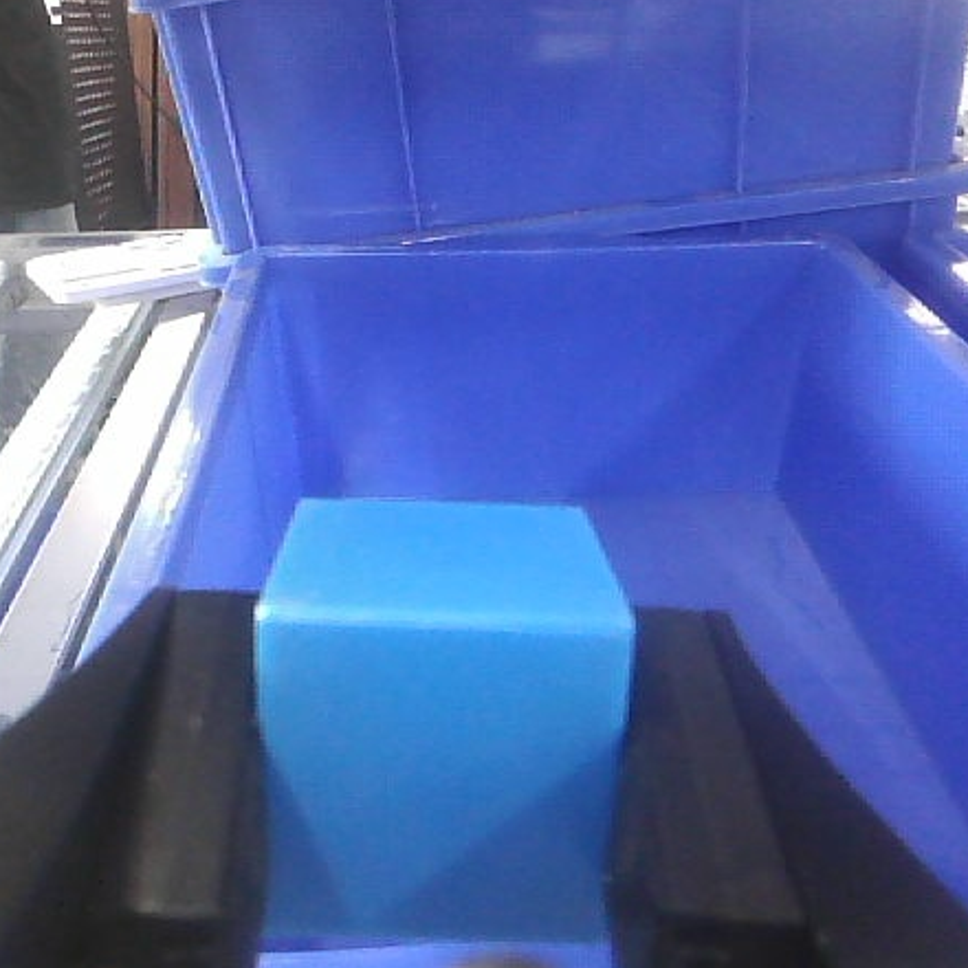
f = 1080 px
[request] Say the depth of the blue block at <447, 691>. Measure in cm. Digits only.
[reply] 9.8
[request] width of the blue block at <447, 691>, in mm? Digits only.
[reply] 33
